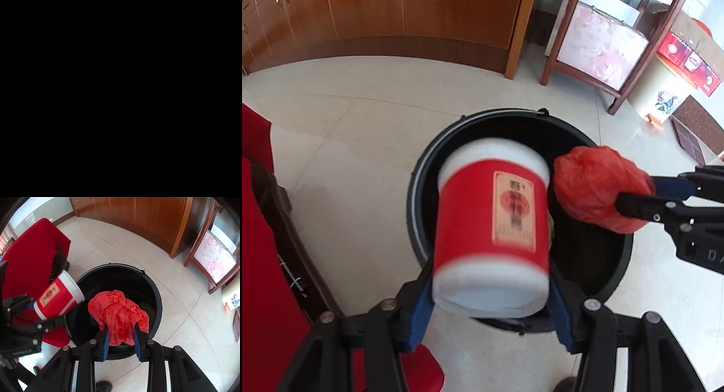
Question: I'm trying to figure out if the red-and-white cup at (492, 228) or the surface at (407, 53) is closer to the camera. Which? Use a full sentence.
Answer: Between the red-and-white cup at (492, 228) and the surface at (407, 53), the one more in the foreground is the red-and-white cup at (492, 228).

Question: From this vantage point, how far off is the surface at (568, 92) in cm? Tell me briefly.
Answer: Measured from the camera, the surface at (568, 92) is 69.1cm away.

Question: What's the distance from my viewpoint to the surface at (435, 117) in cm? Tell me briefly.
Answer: The surface at (435, 117) lies at roughly 56.6cm from the camera.

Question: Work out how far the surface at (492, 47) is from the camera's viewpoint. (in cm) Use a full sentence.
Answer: The z-distance from the camera to the surface at (492, 47) is 59.7cm.

